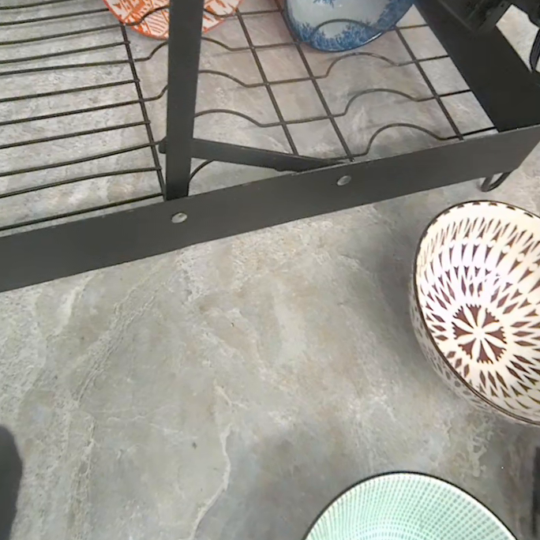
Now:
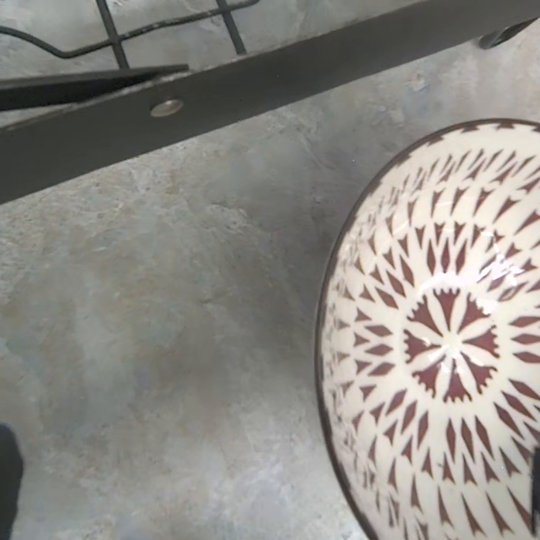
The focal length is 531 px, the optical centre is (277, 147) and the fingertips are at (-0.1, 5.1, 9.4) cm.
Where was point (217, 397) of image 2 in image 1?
[349, 354]
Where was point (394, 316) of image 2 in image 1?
[445, 313]
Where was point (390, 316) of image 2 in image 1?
[443, 313]
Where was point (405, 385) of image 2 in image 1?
[454, 349]
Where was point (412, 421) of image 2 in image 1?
[460, 366]
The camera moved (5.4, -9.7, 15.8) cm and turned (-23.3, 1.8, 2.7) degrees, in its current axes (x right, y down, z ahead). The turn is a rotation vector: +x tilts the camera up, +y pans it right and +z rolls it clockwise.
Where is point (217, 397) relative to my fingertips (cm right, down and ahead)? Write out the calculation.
Match in image 1: (349, 354)
Lens distortion: small
Without the rotation = (349, 354) rotated by (23.3, -1.8, -2.7) degrees = (332, 125)
Disparity in y = 125 - 397 = -272 px
Pixels from centre = 125 - 147 = -22 px
Depth = (focal length * move down - pixels from centre * move ahead) / disparity = (531 * (-9.7) - (-22) * 15.8) / (-272) = (-5150.7 - (-347.6)) / (-272) = -4803.1 / (-272) = 17.7 cm
Right of the camera ≈ -2.0 cm
Down from the camera ≈ 7.7 cm
From the fingertips = (right, down, depth) - fingertips = (-2.0, 7.7, 17.7) - (-0.1, 5.1, 9.4) = (-1.9, 2.6, 8.3) cm
Between the fingers? no
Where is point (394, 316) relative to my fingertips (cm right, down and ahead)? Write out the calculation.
Match in image 1: (445, 313)
Lens distortion: small
Without the rotation = (445, 313) rotated by (23.3, -1.8, -2.7) degrees = (423, 84)
Disparity in y = 84 - 316 = -232 px
Pixels from centre = 84 - 147 = -63 px
Depth = (focal length * move down - pixels from centre * move ahead) / disparity = (531 * (-9.7) - (-63) * 15.8) / (-232) = (-5150.7 - (-995.4)) / (-232) = -4155.3 / (-232) = 17.9 cm
Right of the camera ≈ 3.9 cm
Down from the camera ≈ 5.3 cm
From the fingertips = (right, down, depth) - fingertips = (3.9, 5.3, 17.9) - (-0.1, 5.1, 9.4) = (4.0, 0.2, 8.5) cm
Between the fingers? no
